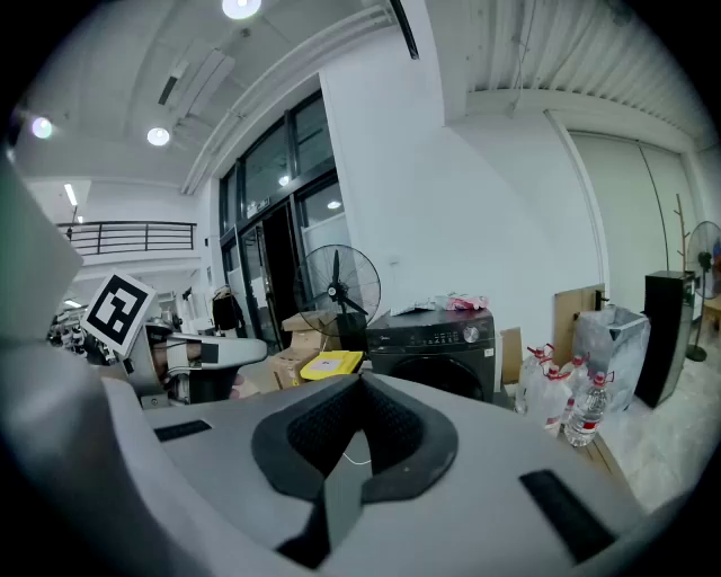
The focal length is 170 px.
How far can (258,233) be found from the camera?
270.1 centimetres

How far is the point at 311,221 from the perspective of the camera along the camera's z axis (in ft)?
7.41

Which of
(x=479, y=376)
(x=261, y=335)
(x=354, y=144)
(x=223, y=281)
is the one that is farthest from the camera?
(x=223, y=281)

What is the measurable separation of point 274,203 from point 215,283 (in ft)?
8.16

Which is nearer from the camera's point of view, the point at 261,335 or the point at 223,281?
the point at 261,335

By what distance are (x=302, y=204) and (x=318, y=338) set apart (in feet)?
6.28

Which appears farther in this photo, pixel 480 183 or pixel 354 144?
pixel 354 144

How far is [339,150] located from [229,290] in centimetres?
316.5

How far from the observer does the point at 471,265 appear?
3.887 feet

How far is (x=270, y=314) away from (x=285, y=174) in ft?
7.75

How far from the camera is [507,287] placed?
3.530 feet

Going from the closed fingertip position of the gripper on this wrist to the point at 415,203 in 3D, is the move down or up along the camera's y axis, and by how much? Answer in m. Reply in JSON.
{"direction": "up", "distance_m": 0.789}

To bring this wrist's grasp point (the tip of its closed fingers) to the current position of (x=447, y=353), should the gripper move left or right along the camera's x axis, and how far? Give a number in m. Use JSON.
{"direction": "right", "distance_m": 0.365}

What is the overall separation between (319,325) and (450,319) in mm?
1335

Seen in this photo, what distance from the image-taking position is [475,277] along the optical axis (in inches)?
46.43

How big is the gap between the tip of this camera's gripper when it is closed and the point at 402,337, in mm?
670

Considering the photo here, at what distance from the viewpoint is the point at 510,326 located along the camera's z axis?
1085 millimetres

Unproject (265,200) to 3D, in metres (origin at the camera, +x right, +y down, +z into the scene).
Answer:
(-1.625, -1.524, 2.447)

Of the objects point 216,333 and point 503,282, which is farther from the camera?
point 216,333

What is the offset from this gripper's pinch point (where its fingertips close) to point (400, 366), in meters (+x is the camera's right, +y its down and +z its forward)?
(0.188, 0.306, 0.645)

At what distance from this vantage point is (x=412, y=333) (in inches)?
27.73

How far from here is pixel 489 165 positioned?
100.3cm

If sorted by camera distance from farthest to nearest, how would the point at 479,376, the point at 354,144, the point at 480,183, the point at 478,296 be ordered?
the point at 354,144 > the point at 480,183 > the point at 478,296 > the point at 479,376

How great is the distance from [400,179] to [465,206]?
605 mm

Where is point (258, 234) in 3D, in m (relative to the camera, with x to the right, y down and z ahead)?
(-1.849, -0.995, 2.699)

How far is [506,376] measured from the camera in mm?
1057

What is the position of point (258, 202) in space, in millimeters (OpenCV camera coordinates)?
(-1936, -1655, 2699)
